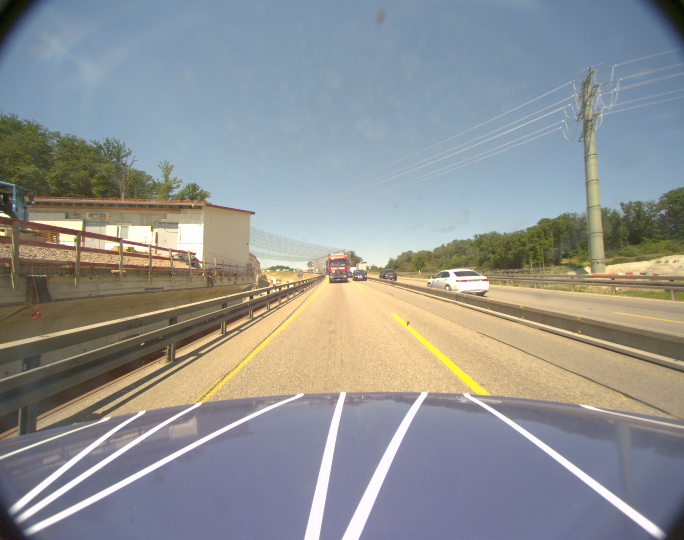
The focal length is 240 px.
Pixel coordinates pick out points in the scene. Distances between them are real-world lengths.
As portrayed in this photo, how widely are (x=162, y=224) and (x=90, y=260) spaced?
7433mm

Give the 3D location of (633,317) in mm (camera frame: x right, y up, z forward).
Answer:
(8617, -1326, 7130)

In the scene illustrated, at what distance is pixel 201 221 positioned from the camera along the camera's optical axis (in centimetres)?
1810

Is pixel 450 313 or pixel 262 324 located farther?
pixel 450 313

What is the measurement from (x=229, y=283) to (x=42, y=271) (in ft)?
43.9

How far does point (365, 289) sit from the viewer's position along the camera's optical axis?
2013cm

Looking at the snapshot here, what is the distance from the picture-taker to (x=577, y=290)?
1353 cm

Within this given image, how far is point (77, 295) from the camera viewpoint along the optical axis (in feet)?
27.5

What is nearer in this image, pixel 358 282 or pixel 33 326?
pixel 33 326

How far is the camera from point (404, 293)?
15713 mm

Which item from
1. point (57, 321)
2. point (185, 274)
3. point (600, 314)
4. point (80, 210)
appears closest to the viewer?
point (600, 314)

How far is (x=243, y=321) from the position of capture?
8130 millimetres

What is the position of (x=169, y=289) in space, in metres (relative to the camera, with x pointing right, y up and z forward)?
(-9.45, -0.91, 13.04)

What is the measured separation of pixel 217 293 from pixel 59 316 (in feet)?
38.6

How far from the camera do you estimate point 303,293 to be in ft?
60.3

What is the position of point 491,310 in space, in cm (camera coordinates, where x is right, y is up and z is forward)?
(463, -117, 751)

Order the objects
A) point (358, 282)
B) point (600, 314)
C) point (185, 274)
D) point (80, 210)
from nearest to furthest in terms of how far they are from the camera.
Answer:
point (600, 314)
point (185, 274)
point (80, 210)
point (358, 282)

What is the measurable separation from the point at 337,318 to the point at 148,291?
9707mm

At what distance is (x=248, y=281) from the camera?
25378 mm

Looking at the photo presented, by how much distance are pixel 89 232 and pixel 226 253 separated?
28.9 ft

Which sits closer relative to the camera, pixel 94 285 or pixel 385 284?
pixel 94 285

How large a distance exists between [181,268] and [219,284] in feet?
12.7

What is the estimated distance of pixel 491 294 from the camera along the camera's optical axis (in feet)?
33.6
